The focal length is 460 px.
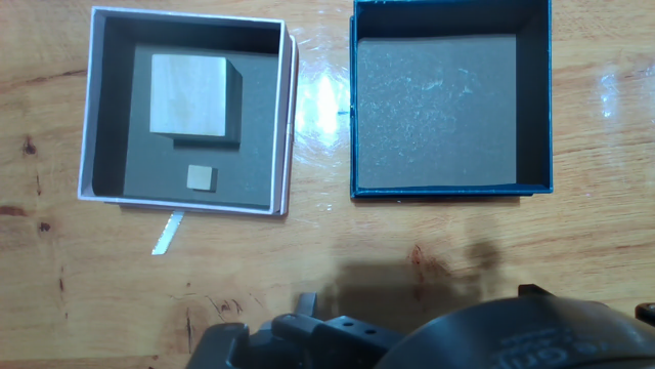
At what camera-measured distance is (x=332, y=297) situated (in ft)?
1.397

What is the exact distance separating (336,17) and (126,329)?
34.4cm

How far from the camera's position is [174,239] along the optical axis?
0.427 m

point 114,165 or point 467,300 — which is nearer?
point 114,165

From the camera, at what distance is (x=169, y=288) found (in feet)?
1.404

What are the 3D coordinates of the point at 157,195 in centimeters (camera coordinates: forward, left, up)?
(41.8, 15.9, -0.8)

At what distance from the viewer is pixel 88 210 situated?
0.427 m

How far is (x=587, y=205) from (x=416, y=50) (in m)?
0.211

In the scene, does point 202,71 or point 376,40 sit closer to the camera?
point 202,71

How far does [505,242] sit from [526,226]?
2.5cm

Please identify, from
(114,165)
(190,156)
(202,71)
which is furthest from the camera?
(190,156)

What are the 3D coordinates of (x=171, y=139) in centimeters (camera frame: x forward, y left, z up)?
(41.8, 14.7, 4.2)

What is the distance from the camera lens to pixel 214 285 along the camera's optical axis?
0.427 meters

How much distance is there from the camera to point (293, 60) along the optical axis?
1.288ft

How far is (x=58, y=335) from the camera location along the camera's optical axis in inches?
16.90

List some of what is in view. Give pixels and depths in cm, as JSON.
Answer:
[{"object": "black box", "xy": [538, 103], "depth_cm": 36.5}, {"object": "white scrap", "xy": [167, 235], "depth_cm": 42.5}, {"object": "pink box", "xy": [89, 124], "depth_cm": 35.0}]

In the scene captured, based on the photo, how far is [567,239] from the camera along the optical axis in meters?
0.426

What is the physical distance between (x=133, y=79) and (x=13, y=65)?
115mm
